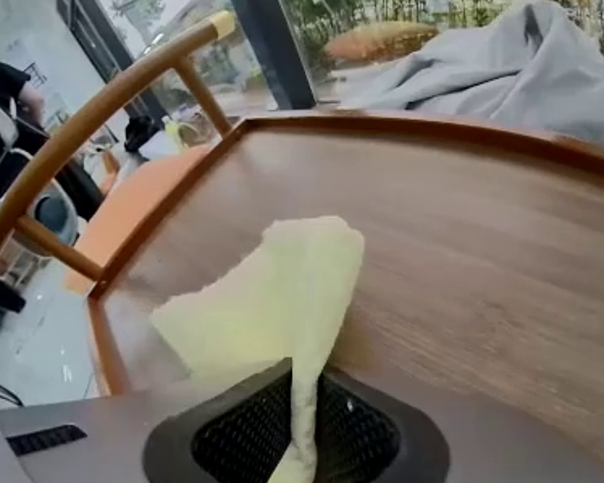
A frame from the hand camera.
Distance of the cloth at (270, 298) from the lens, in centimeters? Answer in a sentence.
The range from the camera to the cloth at (270, 298) is 11.5 centimeters.
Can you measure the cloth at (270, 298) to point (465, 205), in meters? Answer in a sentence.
The distance separating the cloth at (270, 298) and point (465, 205) is roughly 0.117 meters.
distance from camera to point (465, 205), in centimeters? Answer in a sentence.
From where the picture was taken, point (465, 205) is about 12.2 centimeters away.
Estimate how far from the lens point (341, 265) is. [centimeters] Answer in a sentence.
Seen from the camera, point (341, 265) lies at a depth of 9.8 centimeters.
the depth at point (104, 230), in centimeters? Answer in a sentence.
Point (104, 230) is at a depth of 52.1 centimeters.
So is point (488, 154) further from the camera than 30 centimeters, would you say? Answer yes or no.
No
